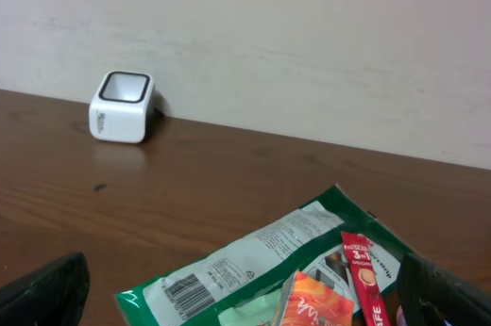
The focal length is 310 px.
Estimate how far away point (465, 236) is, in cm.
40.6
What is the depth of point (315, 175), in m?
0.495
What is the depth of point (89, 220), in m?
0.344
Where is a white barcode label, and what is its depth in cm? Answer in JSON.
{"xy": [189, 295], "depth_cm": 25.9}
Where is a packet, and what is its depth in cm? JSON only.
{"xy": [354, 240], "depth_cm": 31.4}
